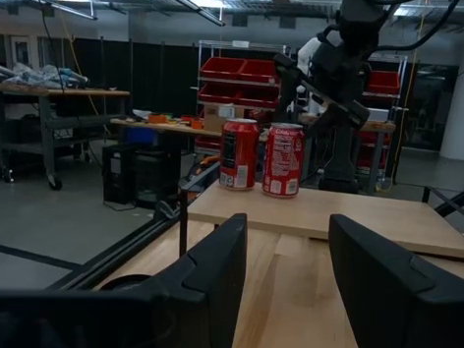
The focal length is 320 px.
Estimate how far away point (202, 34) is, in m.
4.91
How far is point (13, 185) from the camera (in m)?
3.21
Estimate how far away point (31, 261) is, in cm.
198.5
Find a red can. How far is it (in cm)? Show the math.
Location: (241, 131)
Edge pixels: (235, 189), (242, 119)
Size in pixels = √((242 - 235)² + (189 - 119)²) = 70 px
Actual size ≈ 12.1 cm
Depth = focal length × actual size / size in pixels = 320 × 12.1 / 70 = 55.3 cm
